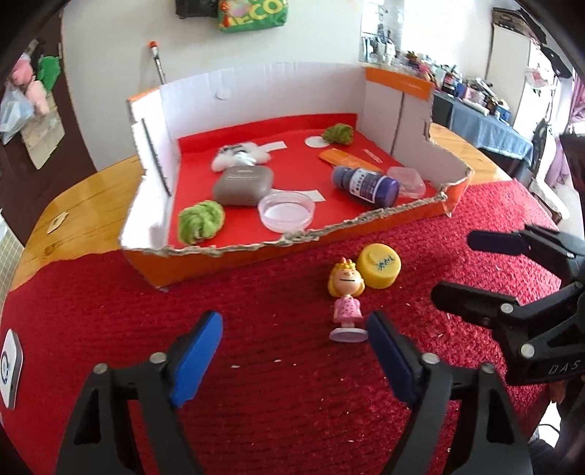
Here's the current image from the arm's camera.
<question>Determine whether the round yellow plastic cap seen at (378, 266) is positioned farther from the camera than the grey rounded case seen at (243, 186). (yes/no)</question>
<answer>No.</answer>
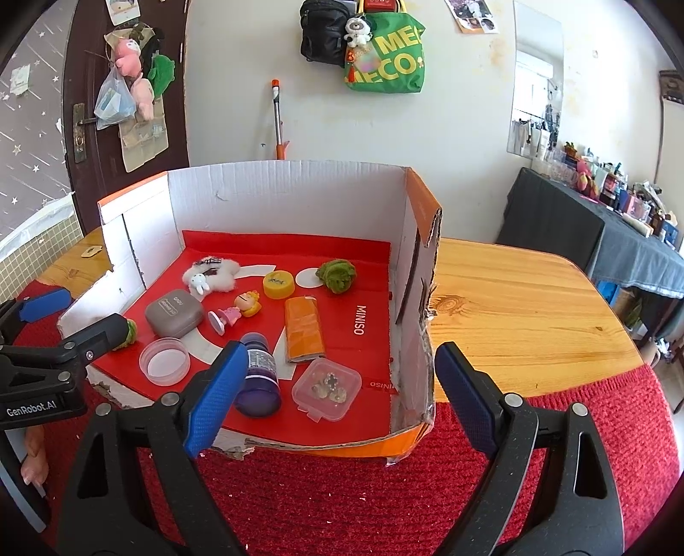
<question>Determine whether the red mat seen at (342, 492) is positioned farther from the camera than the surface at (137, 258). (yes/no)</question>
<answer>No.</answer>
